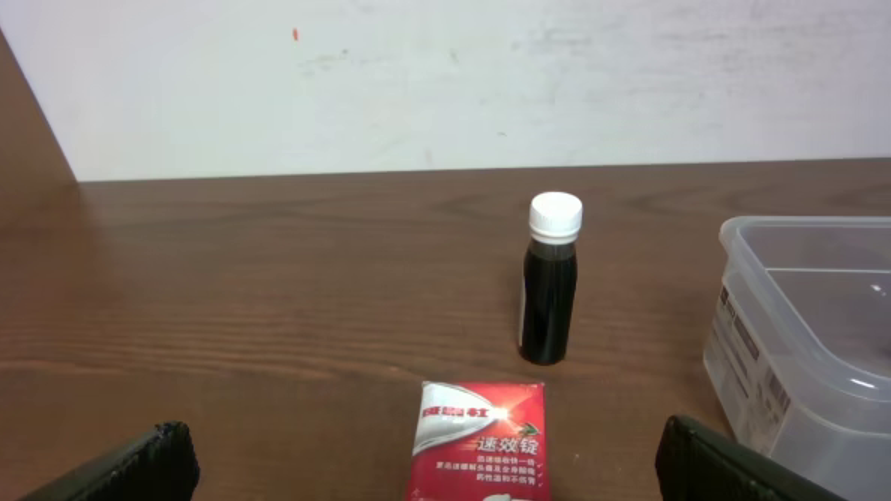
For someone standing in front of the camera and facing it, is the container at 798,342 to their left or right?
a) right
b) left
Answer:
b
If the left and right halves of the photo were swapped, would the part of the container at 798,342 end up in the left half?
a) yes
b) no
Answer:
a
